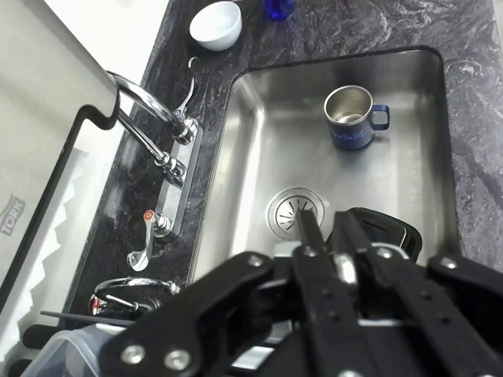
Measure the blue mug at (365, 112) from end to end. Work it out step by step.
Real size ≈ 11.7 cm
Edge pixels: (328, 123), (388, 107)
Size in pixels = √((388 - 328)² + (123 - 107)²) = 62 px
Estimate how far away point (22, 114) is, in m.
0.267
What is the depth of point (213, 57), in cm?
87.2
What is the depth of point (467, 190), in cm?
55.1
